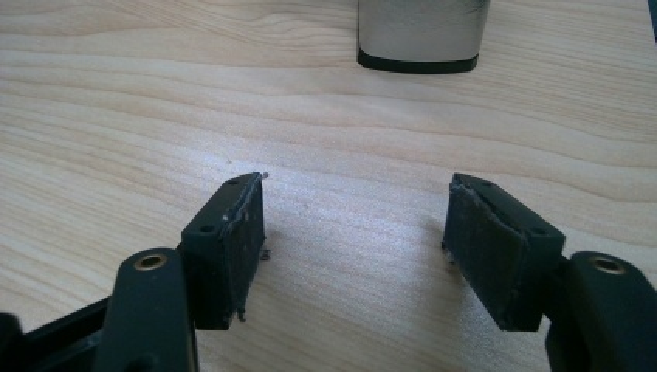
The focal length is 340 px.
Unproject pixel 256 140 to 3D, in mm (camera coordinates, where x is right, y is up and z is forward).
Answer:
(-27, 17, 130)

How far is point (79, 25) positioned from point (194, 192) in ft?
0.388

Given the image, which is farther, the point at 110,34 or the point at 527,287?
the point at 110,34

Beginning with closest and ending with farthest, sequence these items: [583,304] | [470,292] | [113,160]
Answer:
1. [583,304]
2. [470,292]
3. [113,160]

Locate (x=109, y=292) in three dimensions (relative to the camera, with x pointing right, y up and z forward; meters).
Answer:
(-0.066, -0.032, 0.102)

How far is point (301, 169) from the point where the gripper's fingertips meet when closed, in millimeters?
25

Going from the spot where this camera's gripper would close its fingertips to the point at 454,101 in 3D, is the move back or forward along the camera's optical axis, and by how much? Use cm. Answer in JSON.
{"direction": "forward", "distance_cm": 2.7}

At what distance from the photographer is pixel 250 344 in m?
0.095

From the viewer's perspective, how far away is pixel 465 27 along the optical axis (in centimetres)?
13.6

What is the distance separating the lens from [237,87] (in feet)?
0.469

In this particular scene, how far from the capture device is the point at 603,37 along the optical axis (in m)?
0.160

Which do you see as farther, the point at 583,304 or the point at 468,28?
the point at 468,28

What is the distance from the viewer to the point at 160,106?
5.43 inches

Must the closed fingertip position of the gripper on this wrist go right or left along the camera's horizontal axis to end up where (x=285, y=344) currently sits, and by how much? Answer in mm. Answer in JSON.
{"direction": "left", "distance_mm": 21}

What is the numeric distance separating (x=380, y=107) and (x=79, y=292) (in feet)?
0.400

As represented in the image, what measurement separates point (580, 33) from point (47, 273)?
0.239 meters

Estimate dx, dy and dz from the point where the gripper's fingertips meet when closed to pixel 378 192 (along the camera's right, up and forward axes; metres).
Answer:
(0.009, 0.004, 0.006)

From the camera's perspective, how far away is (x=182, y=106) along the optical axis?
13.8 centimetres

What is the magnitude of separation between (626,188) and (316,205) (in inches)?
4.37

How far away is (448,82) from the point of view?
14.5 cm

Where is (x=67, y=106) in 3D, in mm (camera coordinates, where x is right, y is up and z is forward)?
(-107, 33, 138)

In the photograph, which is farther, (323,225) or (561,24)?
(561,24)

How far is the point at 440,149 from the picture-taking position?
0.419 ft

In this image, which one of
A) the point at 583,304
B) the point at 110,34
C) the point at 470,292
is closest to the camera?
the point at 583,304

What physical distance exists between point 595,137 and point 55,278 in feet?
0.647

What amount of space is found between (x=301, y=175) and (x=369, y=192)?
0.083 ft

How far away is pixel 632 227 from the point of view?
0.113 metres
